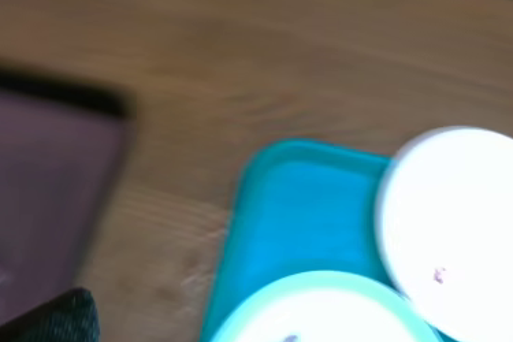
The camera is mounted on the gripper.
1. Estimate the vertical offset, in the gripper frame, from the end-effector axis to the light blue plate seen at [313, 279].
It's 16 cm down.
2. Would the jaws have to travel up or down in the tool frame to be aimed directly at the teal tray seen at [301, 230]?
For pointing at the teal tray seen at [301, 230], the required vertical shift in the tool frame is down.
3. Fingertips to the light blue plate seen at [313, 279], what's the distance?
About 25 cm.
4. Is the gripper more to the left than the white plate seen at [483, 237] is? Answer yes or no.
yes
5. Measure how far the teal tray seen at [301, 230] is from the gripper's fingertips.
It's 28 cm.
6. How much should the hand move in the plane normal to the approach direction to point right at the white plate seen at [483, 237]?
The gripper should go 15 cm right and 16 cm down.
